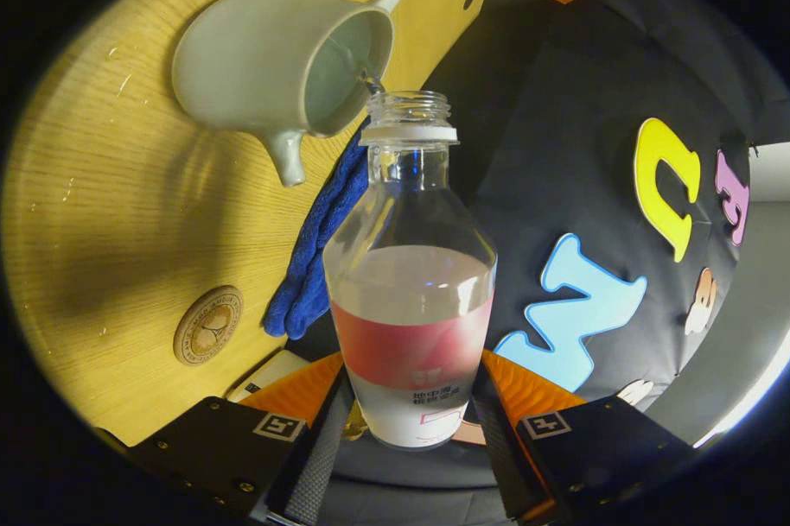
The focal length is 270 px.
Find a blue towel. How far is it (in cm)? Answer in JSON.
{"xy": [299, 302], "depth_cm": 31.3}
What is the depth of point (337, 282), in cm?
7.6
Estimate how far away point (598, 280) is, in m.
0.434
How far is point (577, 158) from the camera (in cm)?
42.3
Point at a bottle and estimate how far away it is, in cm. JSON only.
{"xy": [410, 255], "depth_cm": 7.2}
